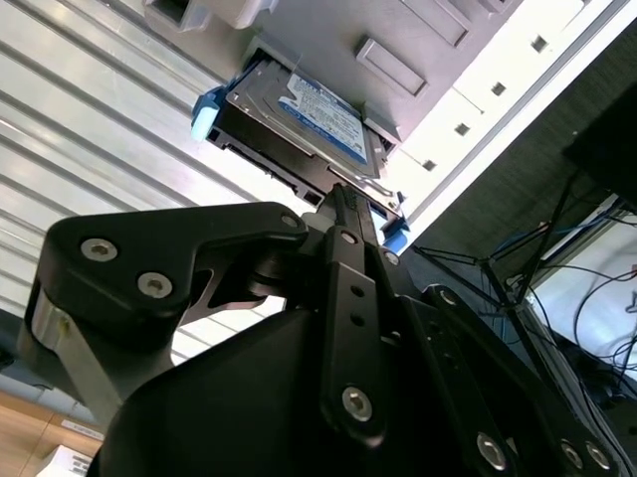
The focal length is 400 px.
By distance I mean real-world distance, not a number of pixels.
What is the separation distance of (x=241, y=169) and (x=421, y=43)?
0.178m

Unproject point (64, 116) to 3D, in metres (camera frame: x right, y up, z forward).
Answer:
(-0.215, 0.101, 0.330)

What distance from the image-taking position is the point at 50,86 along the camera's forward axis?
12.52 inches

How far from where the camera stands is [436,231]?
1.313 meters

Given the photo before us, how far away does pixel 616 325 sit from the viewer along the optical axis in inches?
52.24

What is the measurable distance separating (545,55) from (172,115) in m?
0.297

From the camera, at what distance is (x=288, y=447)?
59mm

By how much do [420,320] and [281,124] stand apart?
123 mm

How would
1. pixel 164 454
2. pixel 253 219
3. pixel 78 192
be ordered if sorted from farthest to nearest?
pixel 78 192 → pixel 253 219 → pixel 164 454

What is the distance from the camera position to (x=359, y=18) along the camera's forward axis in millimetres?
279

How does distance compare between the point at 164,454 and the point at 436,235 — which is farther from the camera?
the point at 436,235

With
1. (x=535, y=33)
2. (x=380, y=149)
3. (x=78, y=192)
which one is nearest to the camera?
(x=380, y=149)

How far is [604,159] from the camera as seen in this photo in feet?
3.617

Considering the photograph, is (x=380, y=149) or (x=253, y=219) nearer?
(x=253, y=219)

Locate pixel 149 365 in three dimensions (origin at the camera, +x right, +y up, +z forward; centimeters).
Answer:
(-3.0, -2.3, 7.1)

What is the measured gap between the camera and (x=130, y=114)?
0.328 meters

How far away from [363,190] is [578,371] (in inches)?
65.42

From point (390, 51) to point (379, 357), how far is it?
0.879ft

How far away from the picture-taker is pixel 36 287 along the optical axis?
0.253 feet

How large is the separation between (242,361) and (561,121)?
1307mm

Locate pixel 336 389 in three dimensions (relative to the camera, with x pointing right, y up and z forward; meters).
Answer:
(0.003, -0.025, 0.065)

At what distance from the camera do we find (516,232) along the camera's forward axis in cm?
131.0

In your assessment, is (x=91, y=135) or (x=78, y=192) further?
(x=78, y=192)
